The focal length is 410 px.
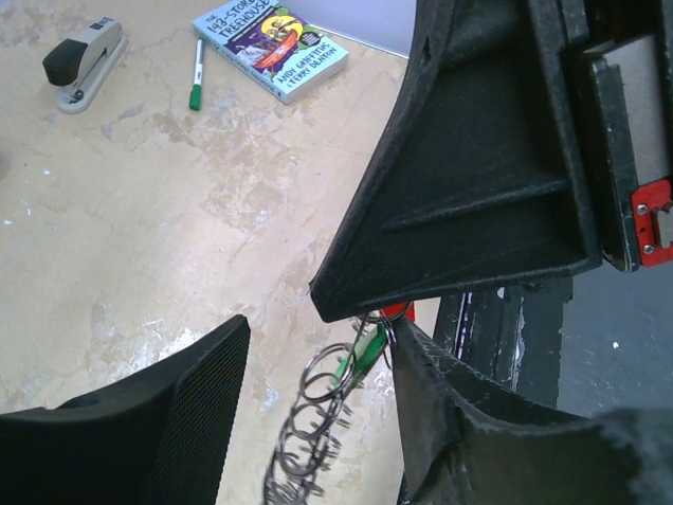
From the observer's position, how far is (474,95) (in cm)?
10.0

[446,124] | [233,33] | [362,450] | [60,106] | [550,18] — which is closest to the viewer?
[550,18]

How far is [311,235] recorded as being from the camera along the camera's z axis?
0.485 m

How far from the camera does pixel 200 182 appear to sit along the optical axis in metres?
0.499

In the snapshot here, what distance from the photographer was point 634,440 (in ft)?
0.107

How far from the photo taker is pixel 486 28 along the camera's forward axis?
0.088 meters

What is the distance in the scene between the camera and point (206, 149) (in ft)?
1.718

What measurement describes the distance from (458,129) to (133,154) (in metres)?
0.497

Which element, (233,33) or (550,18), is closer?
(550,18)

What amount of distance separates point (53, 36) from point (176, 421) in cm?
70.6

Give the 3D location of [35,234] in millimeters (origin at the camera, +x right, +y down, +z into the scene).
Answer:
(-321, -19, 439)

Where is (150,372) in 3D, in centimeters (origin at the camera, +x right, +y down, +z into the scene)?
(-4.1, 2.7, 9.1)

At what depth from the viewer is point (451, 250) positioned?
118mm

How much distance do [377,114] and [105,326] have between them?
1.440 feet

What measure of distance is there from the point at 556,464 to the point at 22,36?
0.769 m

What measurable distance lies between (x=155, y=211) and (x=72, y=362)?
0.585 ft

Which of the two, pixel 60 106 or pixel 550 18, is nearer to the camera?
pixel 550 18

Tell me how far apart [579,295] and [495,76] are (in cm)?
47.5

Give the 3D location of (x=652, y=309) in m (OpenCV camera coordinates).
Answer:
(0.386, 0.070, 0.491)

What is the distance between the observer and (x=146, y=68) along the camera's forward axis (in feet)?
1.893

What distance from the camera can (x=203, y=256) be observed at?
17.84 inches

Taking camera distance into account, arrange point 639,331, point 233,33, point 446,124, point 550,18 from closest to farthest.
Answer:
point 550,18 → point 446,124 → point 639,331 → point 233,33

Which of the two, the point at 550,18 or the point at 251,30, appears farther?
the point at 251,30
